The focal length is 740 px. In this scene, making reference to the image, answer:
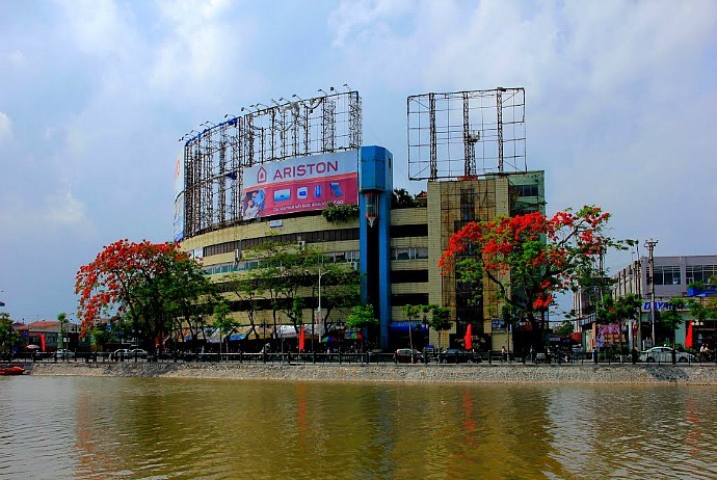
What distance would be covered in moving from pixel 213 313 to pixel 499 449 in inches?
2234

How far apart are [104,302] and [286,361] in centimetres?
2113

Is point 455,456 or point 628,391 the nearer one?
point 455,456

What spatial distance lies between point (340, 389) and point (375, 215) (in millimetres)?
36157

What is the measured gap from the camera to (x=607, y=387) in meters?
44.0

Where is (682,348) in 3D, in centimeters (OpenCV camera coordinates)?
(2839, 952, 6462)

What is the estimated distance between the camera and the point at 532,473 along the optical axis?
1891 centimetres

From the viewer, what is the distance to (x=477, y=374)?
4809 centimetres

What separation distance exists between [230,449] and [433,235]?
56.3 metres

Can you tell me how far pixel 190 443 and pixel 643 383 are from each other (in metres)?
31.0

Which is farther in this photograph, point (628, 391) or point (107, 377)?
point (107, 377)

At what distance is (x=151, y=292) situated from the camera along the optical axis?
67.4 meters

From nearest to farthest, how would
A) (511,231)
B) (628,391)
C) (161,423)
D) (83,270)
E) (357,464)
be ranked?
(357,464) < (161,423) < (628,391) < (511,231) < (83,270)

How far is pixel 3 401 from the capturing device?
1551 inches

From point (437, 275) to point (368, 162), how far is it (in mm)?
14371

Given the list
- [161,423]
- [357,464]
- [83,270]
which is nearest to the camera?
[357,464]

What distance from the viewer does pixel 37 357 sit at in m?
70.9

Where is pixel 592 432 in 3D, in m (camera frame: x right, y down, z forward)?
(8.11, 6.67, 25.50)

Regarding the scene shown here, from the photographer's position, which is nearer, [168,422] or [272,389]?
[168,422]

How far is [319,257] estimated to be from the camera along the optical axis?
75.9 metres

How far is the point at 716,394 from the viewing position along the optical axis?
38875mm

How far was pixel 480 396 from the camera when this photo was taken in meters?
38.8

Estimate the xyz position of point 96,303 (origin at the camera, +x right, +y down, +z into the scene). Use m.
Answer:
(-23.94, 5.83, 67.25)
